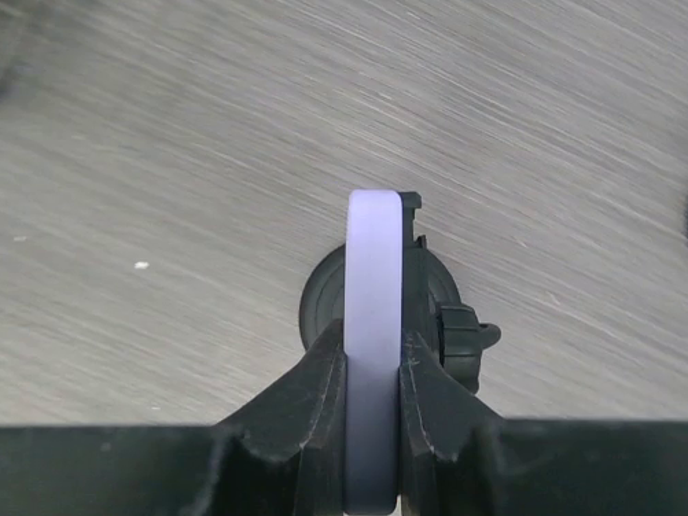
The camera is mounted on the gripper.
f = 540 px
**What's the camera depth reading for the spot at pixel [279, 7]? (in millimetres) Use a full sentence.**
The camera is separated from the spot at pixel [279, 7] by 385 mm.

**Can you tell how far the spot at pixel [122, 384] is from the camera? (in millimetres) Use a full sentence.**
The image puts the spot at pixel [122, 384] at a depth of 368 mm.

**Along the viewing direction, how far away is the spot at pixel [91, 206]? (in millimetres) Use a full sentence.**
The estimated depth of the spot at pixel [91, 206] from the camera is 373 mm.

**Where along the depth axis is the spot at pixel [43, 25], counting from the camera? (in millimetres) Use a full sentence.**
From the viewpoint of this photo, the spot at pixel [43, 25] is 378 mm away.

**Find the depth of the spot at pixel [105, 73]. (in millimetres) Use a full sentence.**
The spot at pixel [105, 73] lies at roughly 378 mm from the camera.

